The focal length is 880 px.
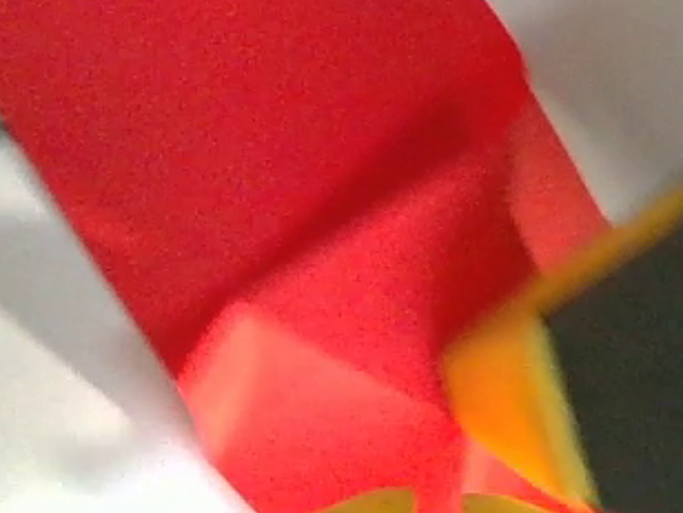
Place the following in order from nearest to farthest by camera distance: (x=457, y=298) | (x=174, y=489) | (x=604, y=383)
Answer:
(x=604, y=383), (x=174, y=489), (x=457, y=298)

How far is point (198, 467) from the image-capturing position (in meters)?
0.159

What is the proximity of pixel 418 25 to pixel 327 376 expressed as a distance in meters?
0.075

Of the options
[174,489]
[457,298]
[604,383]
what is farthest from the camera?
[457,298]

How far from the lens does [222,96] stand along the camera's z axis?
0.166 m

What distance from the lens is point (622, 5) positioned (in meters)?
0.202

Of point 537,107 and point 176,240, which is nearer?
point 176,240

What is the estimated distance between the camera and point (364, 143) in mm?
175

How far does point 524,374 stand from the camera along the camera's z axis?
5.67 inches

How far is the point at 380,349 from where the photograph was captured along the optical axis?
17.1 cm

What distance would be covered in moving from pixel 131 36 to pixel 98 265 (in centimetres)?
4.2

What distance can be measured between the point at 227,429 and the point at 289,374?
0.015 m

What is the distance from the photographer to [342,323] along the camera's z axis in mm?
169

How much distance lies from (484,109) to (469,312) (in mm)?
43

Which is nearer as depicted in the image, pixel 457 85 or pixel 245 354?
pixel 245 354

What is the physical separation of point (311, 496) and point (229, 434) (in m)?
0.020

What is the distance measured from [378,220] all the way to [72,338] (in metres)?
0.060

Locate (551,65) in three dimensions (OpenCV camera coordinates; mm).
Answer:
(47, -43, 193)

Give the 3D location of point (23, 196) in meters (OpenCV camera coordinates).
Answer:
(-0.053, -0.010, 0.153)

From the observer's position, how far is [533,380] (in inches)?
5.59

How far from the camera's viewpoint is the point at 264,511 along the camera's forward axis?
0.530 feet

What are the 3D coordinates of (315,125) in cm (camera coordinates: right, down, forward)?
(-0.5, -2.6, 17.2)

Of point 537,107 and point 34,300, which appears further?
point 537,107
